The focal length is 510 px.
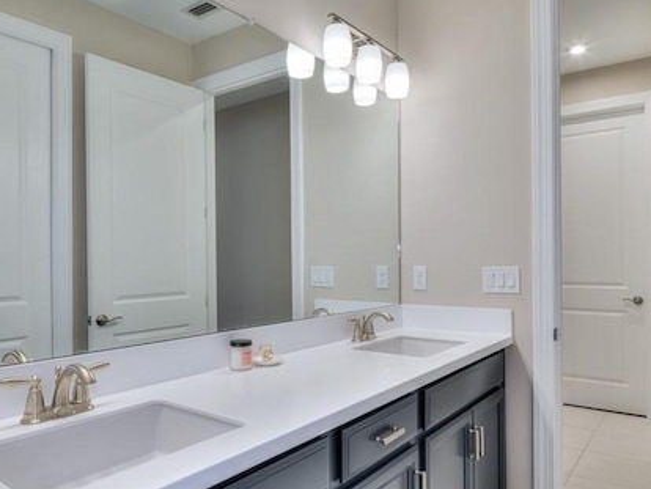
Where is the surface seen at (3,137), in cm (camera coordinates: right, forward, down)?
(-69, 112, -23)

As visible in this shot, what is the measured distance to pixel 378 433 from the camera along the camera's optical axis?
1.27m

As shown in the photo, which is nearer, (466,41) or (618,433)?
(466,41)

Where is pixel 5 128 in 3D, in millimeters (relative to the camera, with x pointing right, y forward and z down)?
(-691, 1119, -250)

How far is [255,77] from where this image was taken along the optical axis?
181 centimetres

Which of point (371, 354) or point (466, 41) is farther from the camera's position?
point (466, 41)

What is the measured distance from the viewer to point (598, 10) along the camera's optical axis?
2953mm

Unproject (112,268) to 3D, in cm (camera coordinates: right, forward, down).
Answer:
(-55, 133, 6)

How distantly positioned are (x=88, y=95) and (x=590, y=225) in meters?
3.56

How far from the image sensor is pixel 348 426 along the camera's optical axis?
117 centimetres

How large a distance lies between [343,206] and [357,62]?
1.99ft

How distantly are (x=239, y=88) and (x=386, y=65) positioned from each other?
97 cm

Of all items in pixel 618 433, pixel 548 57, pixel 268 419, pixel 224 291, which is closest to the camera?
pixel 268 419

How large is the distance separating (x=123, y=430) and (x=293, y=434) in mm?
433

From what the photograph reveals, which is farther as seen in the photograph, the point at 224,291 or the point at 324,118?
the point at 324,118

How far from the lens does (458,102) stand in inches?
90.1

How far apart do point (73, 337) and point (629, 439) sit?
3.30 metres

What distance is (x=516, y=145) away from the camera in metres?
2.12

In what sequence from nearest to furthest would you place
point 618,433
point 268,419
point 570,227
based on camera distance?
point 268,419
point 618,433
point 570,227

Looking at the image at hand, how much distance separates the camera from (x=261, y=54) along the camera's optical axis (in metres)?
1.83

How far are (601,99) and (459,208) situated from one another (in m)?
2.19

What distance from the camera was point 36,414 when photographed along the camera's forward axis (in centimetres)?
105

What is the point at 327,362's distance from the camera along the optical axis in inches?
65.7
